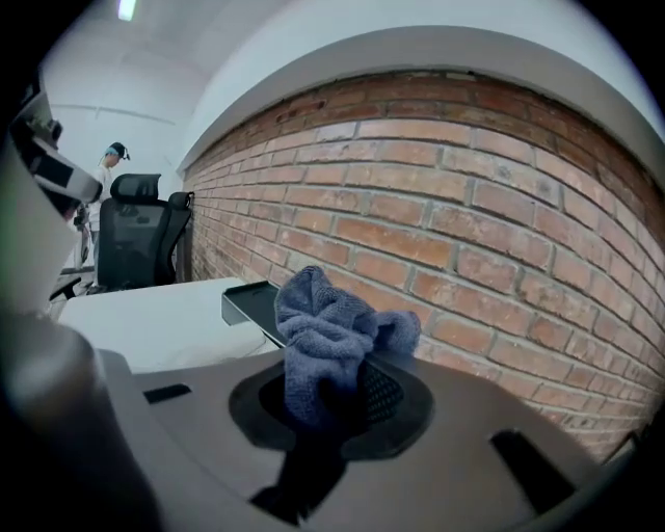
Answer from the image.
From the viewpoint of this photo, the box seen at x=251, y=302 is 13.1 in away.
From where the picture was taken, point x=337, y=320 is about 3.2 in away.
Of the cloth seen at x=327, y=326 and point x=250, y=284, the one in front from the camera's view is the cloth seen at x=327, y=326.
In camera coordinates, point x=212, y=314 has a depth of 13.3 in.
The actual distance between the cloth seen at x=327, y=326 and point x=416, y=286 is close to 9.4 in.
